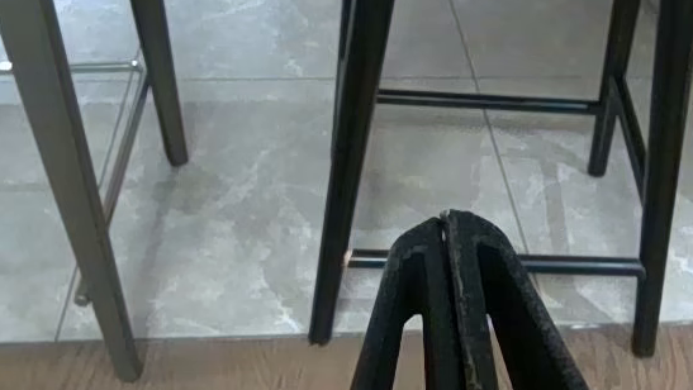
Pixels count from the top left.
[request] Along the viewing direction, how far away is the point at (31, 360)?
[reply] 97cm
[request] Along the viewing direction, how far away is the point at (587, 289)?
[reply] 107cm
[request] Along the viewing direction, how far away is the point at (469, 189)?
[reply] 124cm
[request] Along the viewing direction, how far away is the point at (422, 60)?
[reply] 155cm
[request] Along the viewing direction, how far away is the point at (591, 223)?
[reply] 118cm
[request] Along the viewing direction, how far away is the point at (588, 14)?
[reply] 170cm
